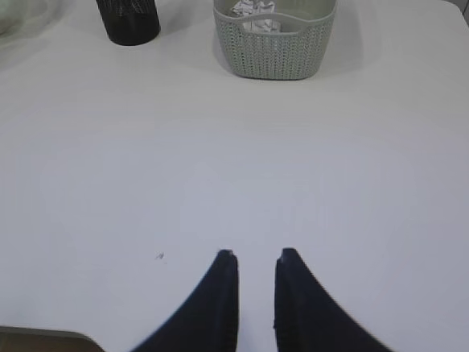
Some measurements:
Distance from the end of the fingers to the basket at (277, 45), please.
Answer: 40.1 centimeters
